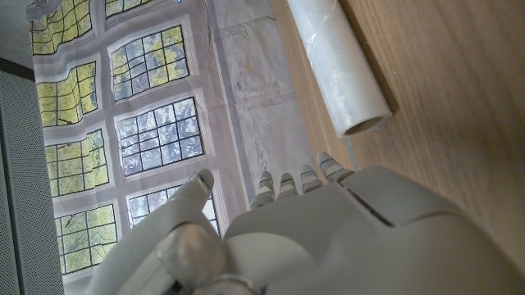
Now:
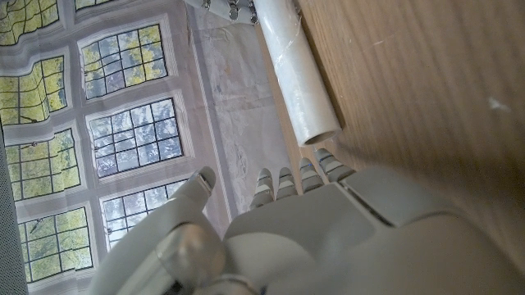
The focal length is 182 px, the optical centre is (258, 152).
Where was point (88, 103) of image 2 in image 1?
[116, 105]
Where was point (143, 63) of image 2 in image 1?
[166, 64]
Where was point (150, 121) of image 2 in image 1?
[173, 121]
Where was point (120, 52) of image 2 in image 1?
[145, 54]
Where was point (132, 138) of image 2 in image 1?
[156, 137]
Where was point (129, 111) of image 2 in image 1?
[153, 111]
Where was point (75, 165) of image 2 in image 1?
[105, 164]
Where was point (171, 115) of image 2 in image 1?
[193, 114]
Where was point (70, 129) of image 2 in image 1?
[100, 130]
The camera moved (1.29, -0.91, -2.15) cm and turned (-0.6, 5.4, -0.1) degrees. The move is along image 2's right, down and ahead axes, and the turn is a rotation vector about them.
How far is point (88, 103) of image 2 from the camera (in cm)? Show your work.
In image 1: (116, 105)
Lens distortion: small
Corrected for the turn = (116, 105) rotated by (0.6, -5.4, 0.1) degrees = (86, 99)
Shift in y = 99 - 103 = -4 px, too small to triangulate
Depth ≈ 56.4 cm
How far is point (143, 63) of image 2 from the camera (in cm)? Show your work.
In image 1: (166, 64)
Lens distortion: small, but non-square pixels can throw off triangulation
Depth ≈ 55.8 cm
